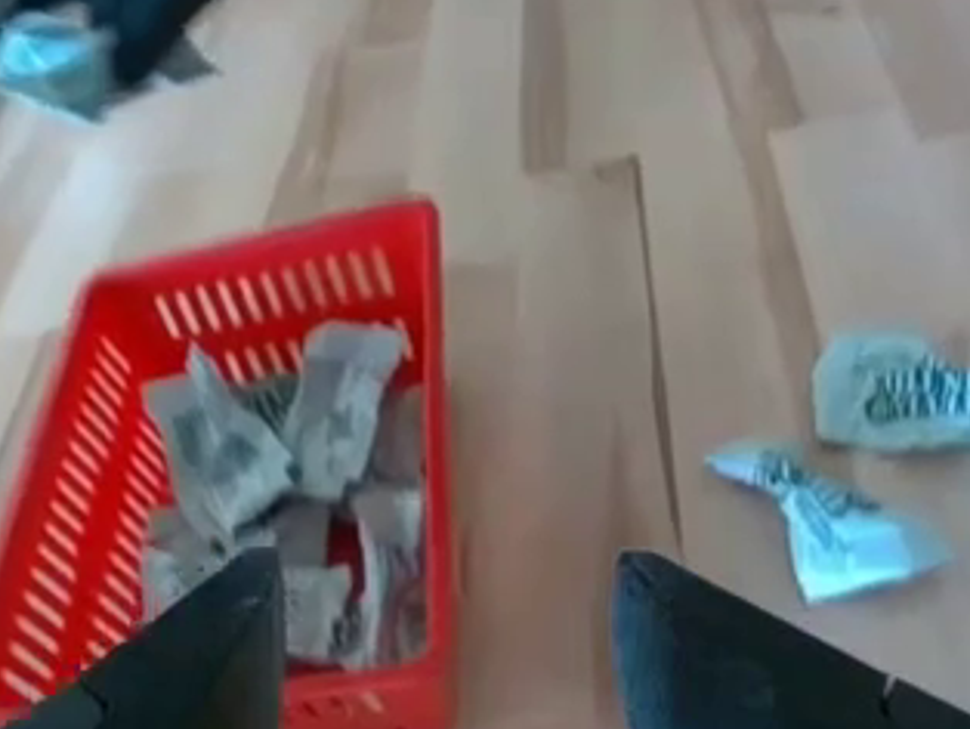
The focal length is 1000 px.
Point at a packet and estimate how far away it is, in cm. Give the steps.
Position in the image: (863, 548)
Edges: (795, 569), (842, 485)
Apparent size = sqrt((842 - 795)^2 + (569 - 485)^2) = 96 px
Real size ≈ 2.2 cm
Depth = focal length * real size / apparent size = 1000 * 2.2 / 96 = 22.9 cm
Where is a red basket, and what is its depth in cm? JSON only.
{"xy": [239, 298], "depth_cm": 30.8}
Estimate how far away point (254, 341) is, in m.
0.317
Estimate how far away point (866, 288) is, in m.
0.288
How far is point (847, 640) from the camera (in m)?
0.223
